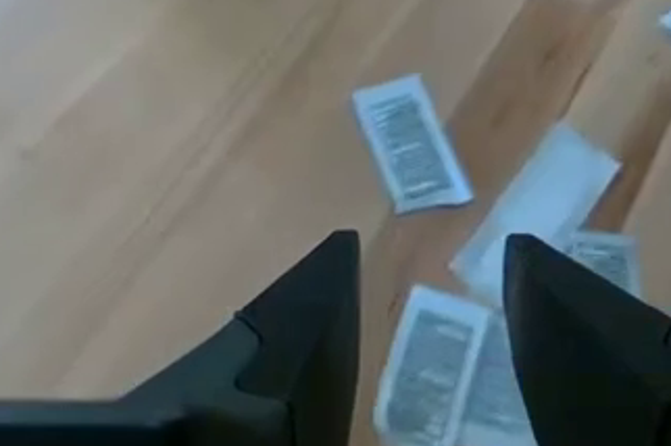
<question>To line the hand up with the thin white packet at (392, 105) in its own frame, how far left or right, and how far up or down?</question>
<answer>0.6cm to the left and 2.7cm down</answer>
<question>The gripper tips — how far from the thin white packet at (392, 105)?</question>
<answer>19.6cm</answer>
